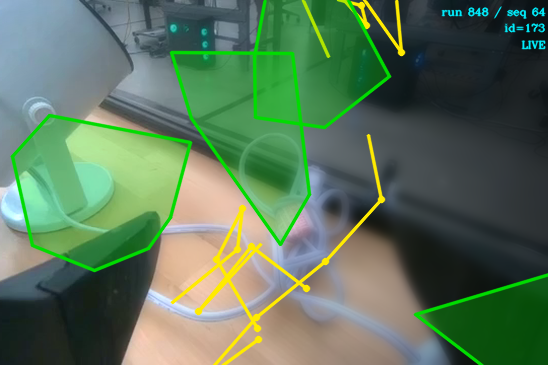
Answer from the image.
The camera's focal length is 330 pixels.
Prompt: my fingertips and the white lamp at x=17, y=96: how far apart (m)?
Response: 0.232 metres

